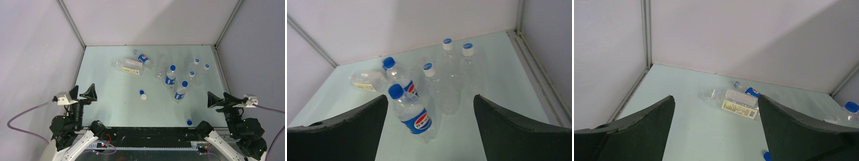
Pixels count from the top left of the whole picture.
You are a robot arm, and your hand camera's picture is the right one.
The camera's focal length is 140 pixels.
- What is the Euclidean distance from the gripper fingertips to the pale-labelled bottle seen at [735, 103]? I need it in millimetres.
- 431 millimetres
